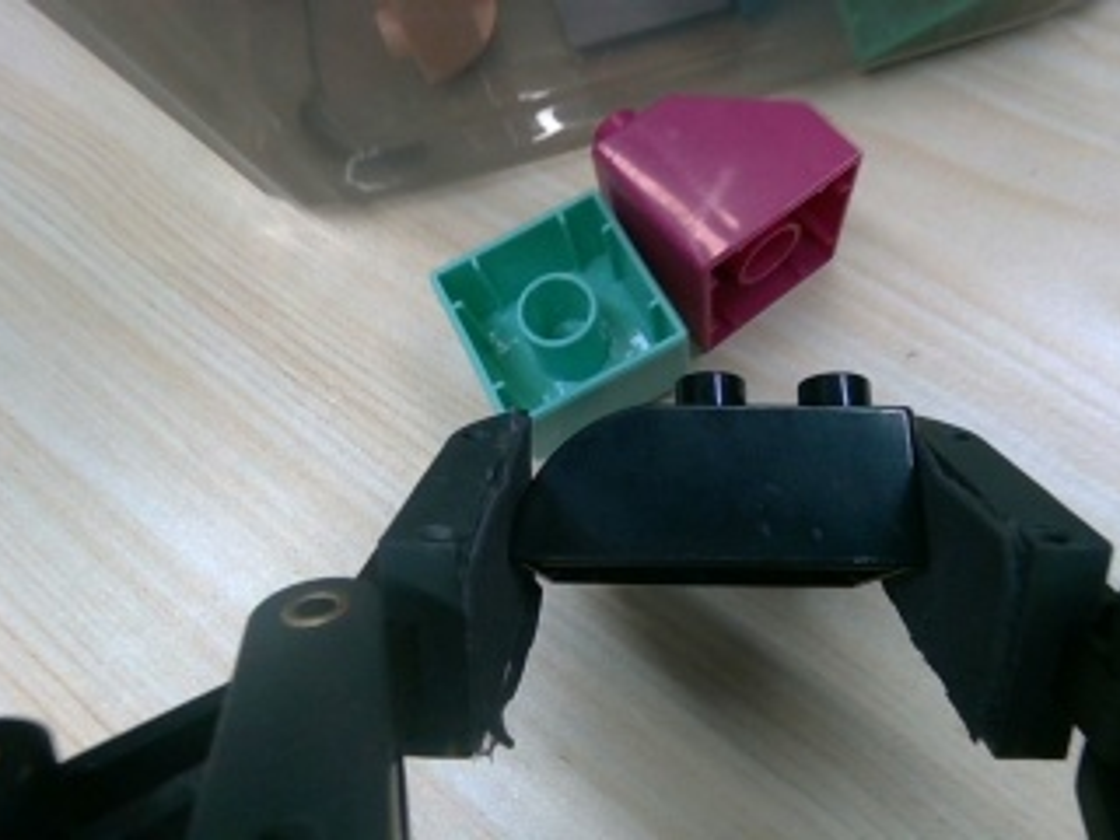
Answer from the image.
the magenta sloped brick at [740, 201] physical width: 4 cm.
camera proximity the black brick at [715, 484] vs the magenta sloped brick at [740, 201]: The black brick.
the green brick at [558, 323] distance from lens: 13 cm.
